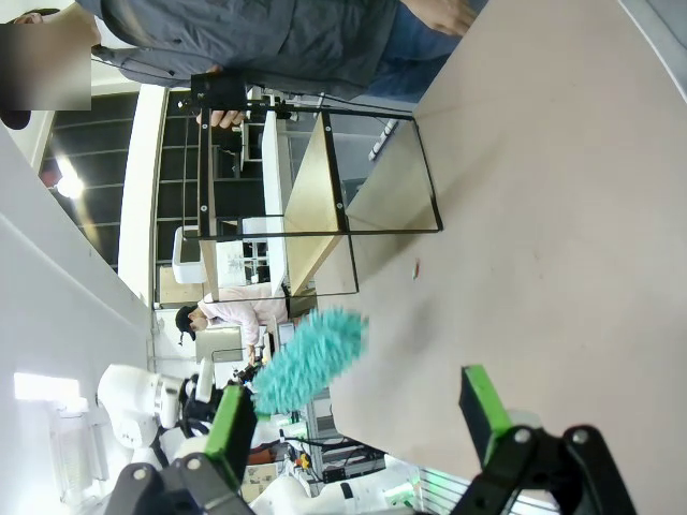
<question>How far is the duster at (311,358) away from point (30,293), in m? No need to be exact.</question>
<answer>2.5</answer>
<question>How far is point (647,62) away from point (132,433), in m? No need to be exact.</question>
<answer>0.9</answer>
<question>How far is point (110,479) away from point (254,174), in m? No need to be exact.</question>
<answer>5.0</answer>
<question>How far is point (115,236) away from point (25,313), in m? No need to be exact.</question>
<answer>3.5</answer>
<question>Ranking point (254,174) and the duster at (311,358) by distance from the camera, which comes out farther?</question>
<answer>point (254,174)</answer>
